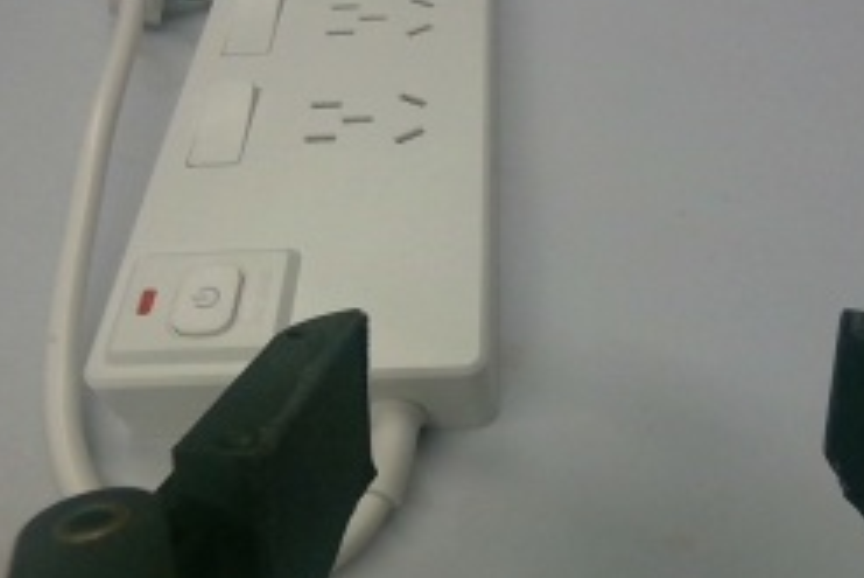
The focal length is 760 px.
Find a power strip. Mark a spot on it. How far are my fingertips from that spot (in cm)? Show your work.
Where the fingertips would meet: at (590, 358), depth ≈ 11.2 cm
Power strip: at (316, 201), depth ≈ 18.5 cm
Ahead = object depth - fingertip depth = 18.5 - 11.2 = 7.3 cm
Right of the fingertips ≈ -6.1 cm
Down from the fingertips ≈ -3.4 cm
Distance = √(ahead² + right² + down²) = √(7.3² + (-6.1)² + (-3.4)²) = 10.1 cm
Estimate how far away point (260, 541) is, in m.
0.07
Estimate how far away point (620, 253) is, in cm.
20.6
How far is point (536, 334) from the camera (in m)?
0.19
